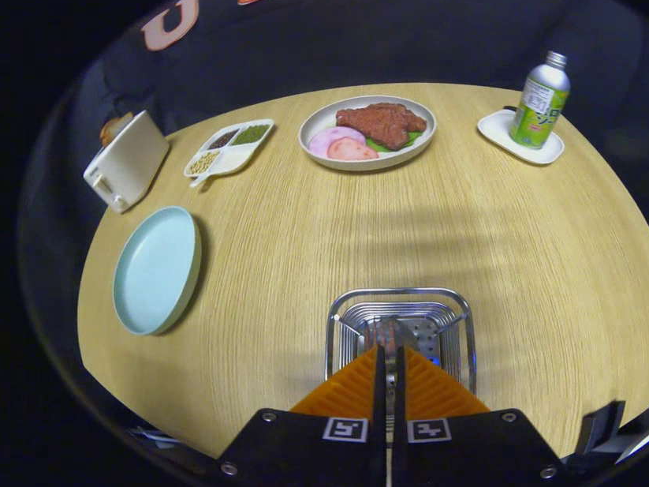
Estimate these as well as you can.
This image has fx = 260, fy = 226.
Input: Looking at this photo, what's the depth of pixel column 240, row 120? Roughly is fine.
Output: Roughly 54 cm.
Input: what depth is pixel column 249, row 340 at
Roughly is fine.
Output: Roughly 25 cm.
Input: Which is the more faraway one, pixel column 219, row 386 or pixel column 527, row 270?
Output: Pixel column 219, row 386.
Input: Along the viewing direction, how far away is pixel column 602, row 290? Roughly is fine.
Output: Roughly 15 cm.
Input: Which sits closer to the camera, pixel column 245, row 236 or pixel column 389, row 68, in this frame?
Output: Pixel column 245, row 236.
